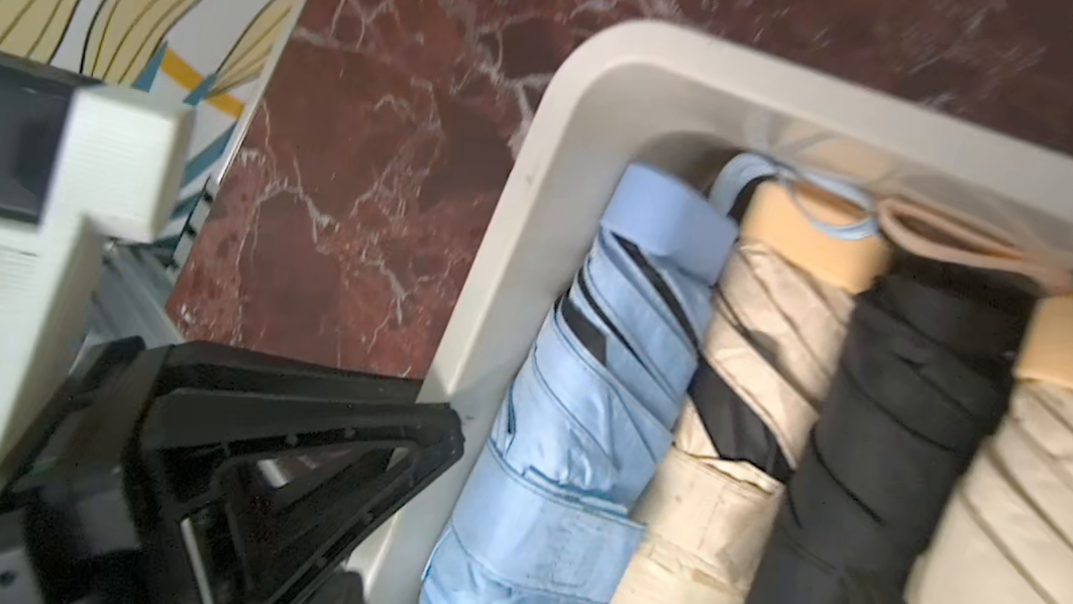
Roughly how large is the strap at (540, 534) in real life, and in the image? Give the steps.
Physical size ≈ 6.0 cm
Edges: (462, 494), (622, 576)
Size in pixels = √((622 - 462)² + (576 - 494)²) = 180 px
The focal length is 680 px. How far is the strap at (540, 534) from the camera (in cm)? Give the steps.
Depth = focal length × physical size / size in pixels = 680 × 6.0 / 180 = 22.7 cm
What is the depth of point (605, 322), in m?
0.214
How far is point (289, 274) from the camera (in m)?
0.457
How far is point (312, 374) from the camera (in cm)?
20.3
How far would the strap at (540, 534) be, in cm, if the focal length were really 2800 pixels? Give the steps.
Depth = focal length × physical size / size in pixels = 2800 × 6.0 / 180 = 93.3 cm
